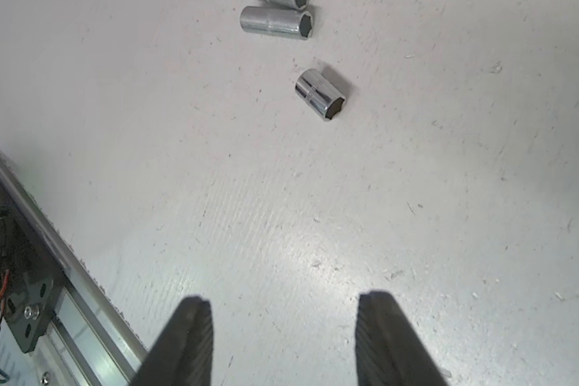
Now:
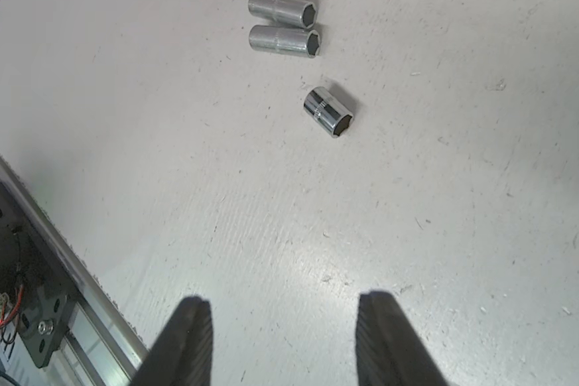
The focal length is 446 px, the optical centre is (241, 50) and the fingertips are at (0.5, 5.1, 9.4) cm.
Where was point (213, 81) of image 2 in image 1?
[203, 63]
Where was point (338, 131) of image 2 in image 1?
[330, 115]
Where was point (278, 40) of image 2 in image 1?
[270, 21]
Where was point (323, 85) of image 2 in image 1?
[315, 67]
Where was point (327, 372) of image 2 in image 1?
[316, 357]
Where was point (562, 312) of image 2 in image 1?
[555, 297]
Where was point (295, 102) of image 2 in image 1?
[287, 85]
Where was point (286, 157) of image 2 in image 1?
[277, 141]
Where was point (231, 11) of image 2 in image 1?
out of view
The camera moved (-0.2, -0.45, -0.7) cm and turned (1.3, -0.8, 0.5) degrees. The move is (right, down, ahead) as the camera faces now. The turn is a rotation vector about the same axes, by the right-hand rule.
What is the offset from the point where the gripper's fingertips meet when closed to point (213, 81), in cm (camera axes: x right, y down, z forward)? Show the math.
Same point in image 1: (203, 63)
Lens distortion: small
Without the rotation = (203, 63) rotated by (-1.3, 0.8, -0.5) degrees = (209, 73)
Shift in y = 73 - 81 = -8 px, too small to triangulate
Estimated depth ~ 31.3 cm
Right of the camera ~ -2.0 cm
Down from the camera ~ 2.0 cm
From the fingertips = (right, down, depth) - fingertips = (-2.0, 2.0, 31.3) - (0.5, 5.1, 9.4) = (-2.5, -3.1, 21.9) cm
Between the fingers? no
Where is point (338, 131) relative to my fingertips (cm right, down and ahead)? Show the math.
Same point in image 1: (330, 115)
Lens distortion: small
Without the rotation = (330, 115) rotated by (-1.3, 0.8, -0.5) degrees = (337, 125)
Shift in y = 125 - 131 = -6 px, too small to triangulate
Estimated depth ~ 24.3 cm
Right of the camera ~ 5.3 cm
Down from the camera ~ 4.1 cm
From the fingertips = (right, down, depth) - fingertips = (5.3, 4.1, 24.3) - (0.5, 5.1, 9.4) = (4.8, -1.0, 14.9) cm
Between the fingers? no
